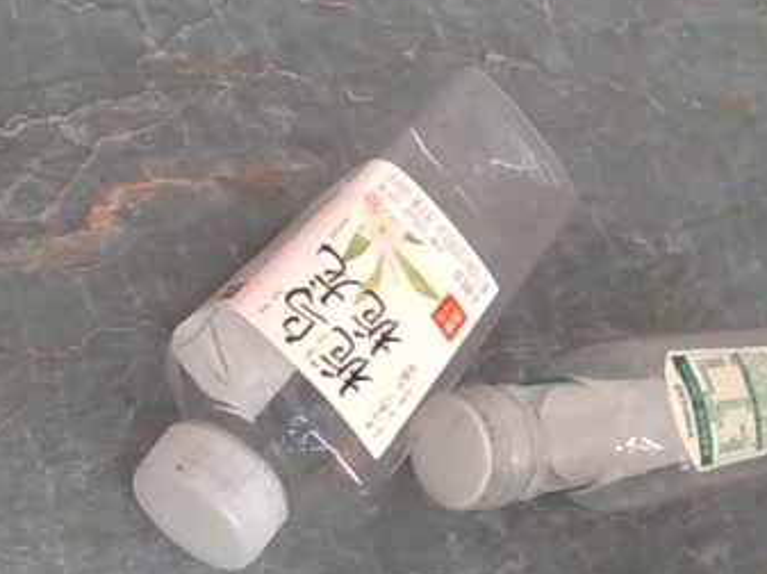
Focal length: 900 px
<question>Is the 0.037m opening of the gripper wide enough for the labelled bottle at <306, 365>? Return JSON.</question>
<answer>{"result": false}</answer>
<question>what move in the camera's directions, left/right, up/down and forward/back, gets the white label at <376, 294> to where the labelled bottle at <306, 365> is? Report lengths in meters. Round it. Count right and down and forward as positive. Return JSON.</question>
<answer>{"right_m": -0.02, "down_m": 0.02, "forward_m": -0.02}</answer>
